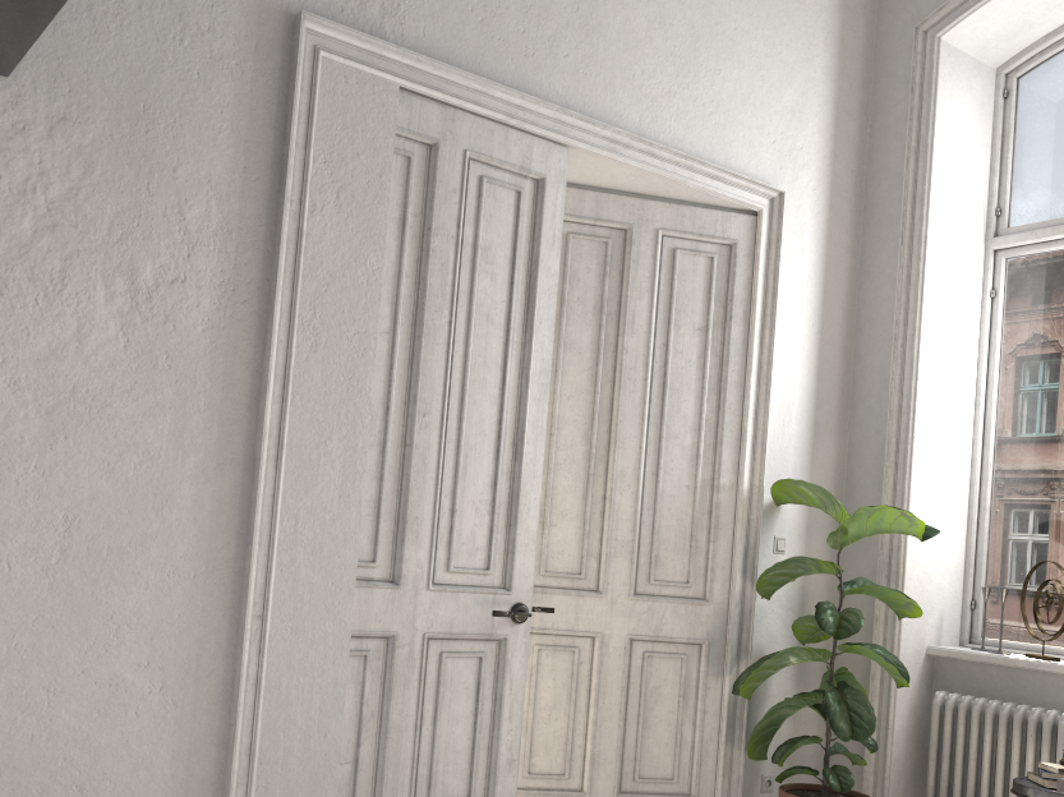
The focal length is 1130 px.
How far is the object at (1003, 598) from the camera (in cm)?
502.9
